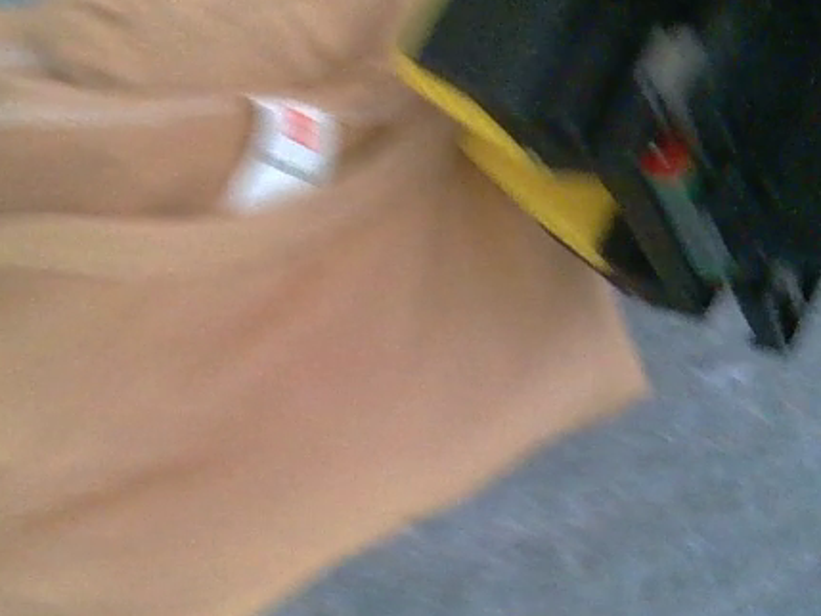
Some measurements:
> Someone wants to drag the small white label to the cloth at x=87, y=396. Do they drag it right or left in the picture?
Left
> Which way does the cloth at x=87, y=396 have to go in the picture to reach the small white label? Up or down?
Up
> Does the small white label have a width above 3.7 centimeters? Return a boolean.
False
